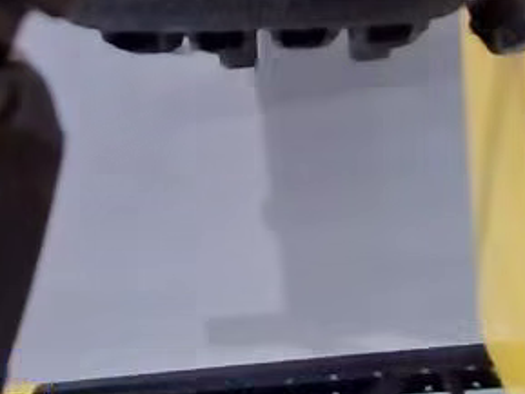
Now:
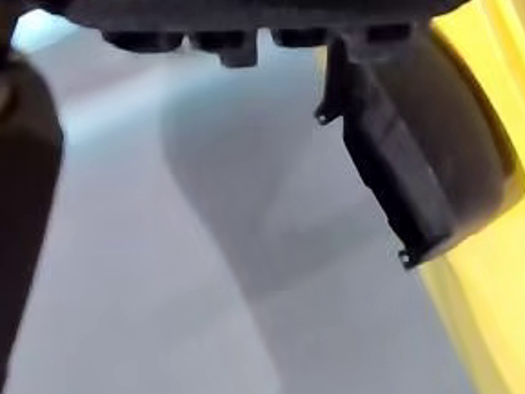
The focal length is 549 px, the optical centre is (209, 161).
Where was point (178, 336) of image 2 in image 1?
[171, 133]
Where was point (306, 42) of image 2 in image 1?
on the gripper
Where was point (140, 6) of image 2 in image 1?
on the gripper
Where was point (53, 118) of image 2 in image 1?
on the gripper
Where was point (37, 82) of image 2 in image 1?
on the gripper
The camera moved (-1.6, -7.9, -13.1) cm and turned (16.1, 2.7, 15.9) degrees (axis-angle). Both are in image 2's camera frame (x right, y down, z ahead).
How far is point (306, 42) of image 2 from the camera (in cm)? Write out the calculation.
Same point in image 1: it moves with the camera, so can't triangulate
Depth by eye ≈ 9.2 cm
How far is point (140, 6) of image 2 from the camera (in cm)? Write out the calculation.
Same point in image 1: it moves with the camera, so can't triangulate
Depth by eye ≈ 7.0 cm
